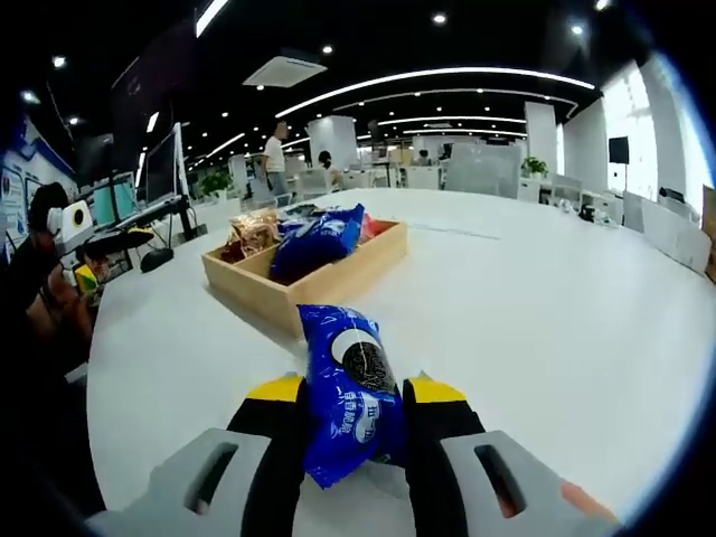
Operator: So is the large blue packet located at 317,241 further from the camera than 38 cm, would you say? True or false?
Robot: false
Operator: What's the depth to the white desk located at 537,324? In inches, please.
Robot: approx. 6.3 in
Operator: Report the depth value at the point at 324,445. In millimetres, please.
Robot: approx. 66 mm
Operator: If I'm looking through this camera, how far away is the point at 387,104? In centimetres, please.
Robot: approx. 466.3 cm
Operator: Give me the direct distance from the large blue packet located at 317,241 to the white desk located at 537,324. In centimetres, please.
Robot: approx. 21.6 cm
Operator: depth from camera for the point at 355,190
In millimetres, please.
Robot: approx. 1115 mm
